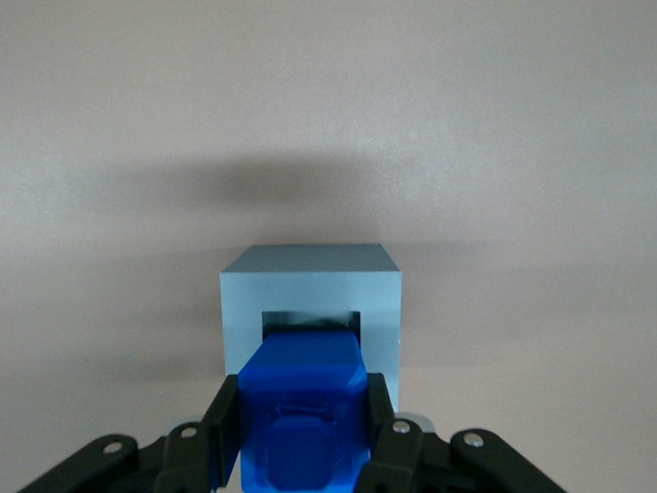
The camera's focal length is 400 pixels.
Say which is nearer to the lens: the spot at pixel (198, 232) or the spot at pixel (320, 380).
The spot at pixel (320, 380) is nearer the lens.

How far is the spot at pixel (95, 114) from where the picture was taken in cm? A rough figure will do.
26 cm from the camera.

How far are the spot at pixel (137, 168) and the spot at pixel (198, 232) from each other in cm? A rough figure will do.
That's roughly 6 cm.

